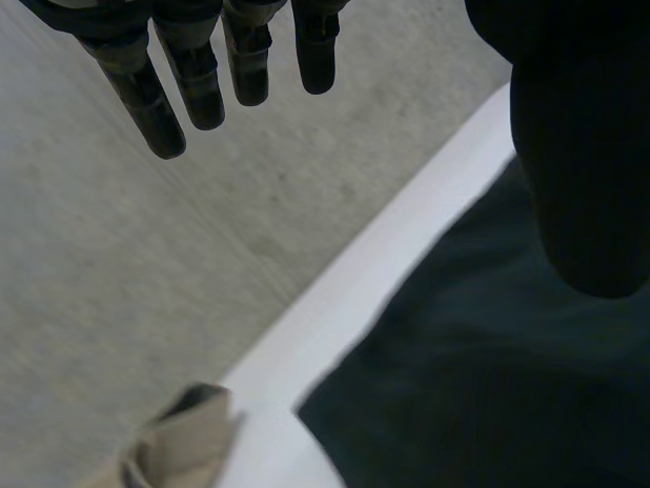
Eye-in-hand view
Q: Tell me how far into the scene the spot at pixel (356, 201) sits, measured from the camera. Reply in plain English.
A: The estimated depth of the spot at pixel (356, 201) from the camera is 75.2 centimeters.
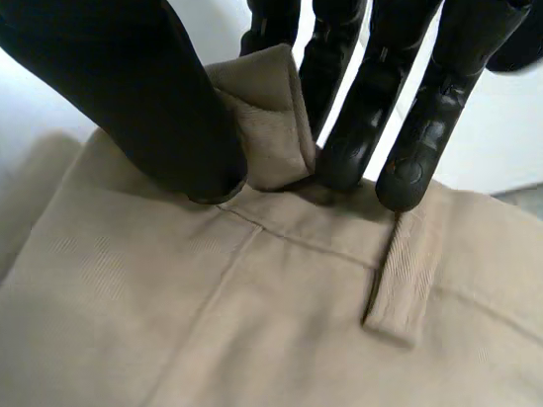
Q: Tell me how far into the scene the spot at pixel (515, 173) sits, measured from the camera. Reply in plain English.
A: The estimated depth of the spot at pixel (515, 173) from the camera is 74.8 centimeters.
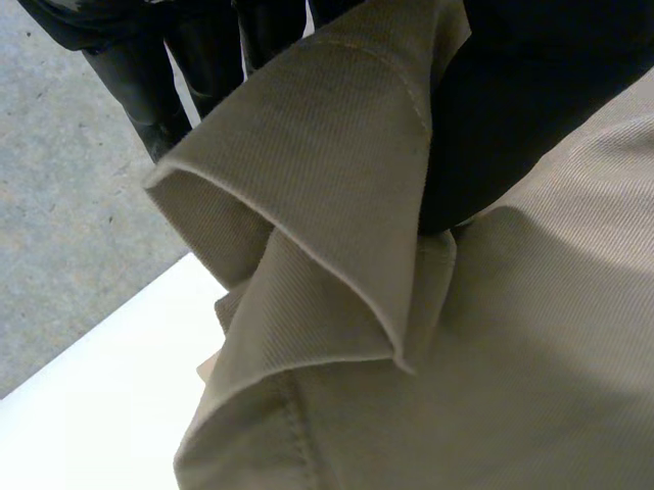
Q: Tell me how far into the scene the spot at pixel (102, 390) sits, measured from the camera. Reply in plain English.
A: The estimated depth of the spot at pixel (102, 390) from the camera is 39.9 centimeters.
